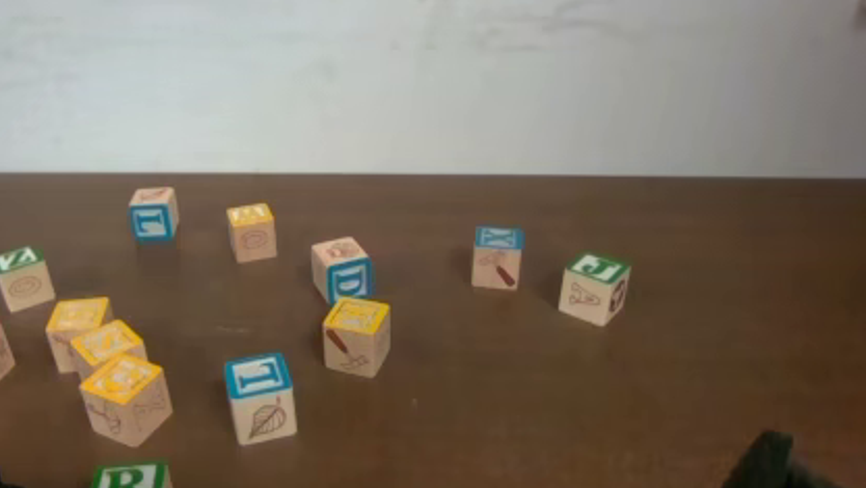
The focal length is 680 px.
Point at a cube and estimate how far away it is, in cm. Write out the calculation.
Pixel: (256, 374)
Endpoints: (254, 358), (268, 438)
Size in the image = sqrt((268 - 254)**2 + (438 - 358)**2) = 81 px
Real size ~ 4.0 cm
Depth = focal length * real size / size in the image = 680 * 4.0 / 81 = 33.6 cm
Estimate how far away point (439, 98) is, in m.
0.602
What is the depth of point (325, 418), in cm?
35.3
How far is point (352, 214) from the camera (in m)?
0.564
